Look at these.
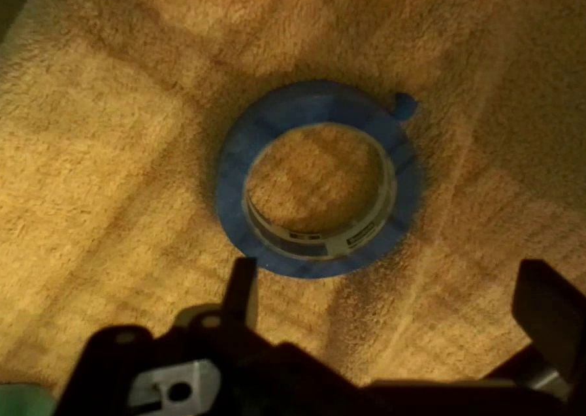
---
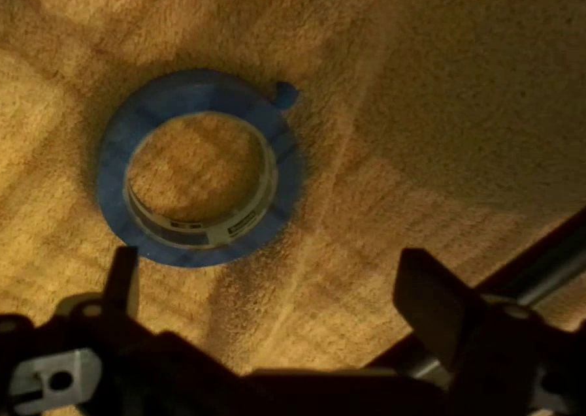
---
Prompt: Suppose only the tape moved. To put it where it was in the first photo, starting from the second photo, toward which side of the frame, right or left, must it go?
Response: Right.

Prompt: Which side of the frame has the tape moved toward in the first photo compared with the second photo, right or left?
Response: Right.

